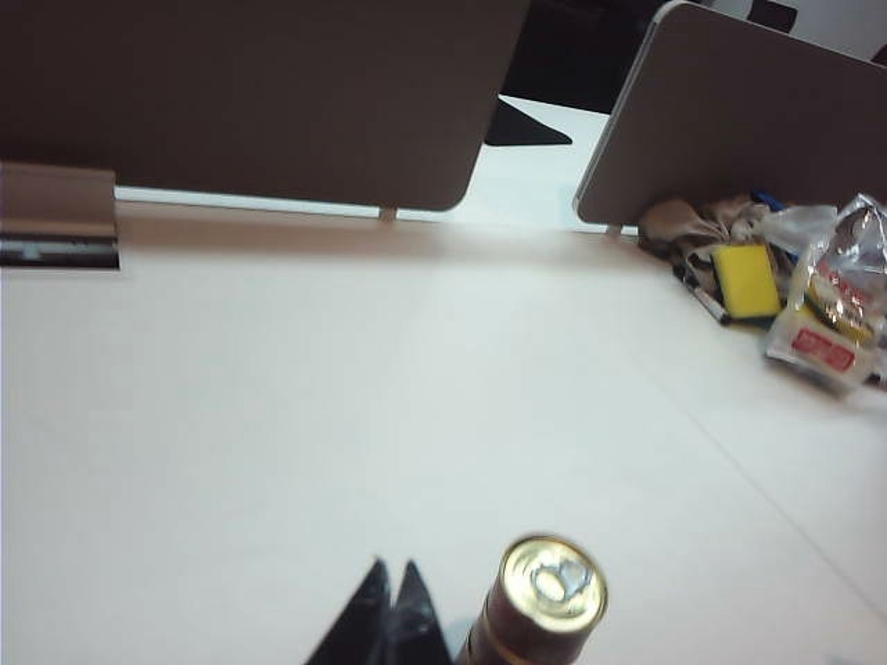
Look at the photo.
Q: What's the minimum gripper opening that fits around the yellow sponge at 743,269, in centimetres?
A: 6.9cm
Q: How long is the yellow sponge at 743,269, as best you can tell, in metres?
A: 0.100m
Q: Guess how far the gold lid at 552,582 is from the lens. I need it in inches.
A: 11.9in
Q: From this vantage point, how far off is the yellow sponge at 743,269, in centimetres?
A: 86.4cm
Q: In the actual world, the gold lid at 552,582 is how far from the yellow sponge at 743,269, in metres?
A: 0.692m
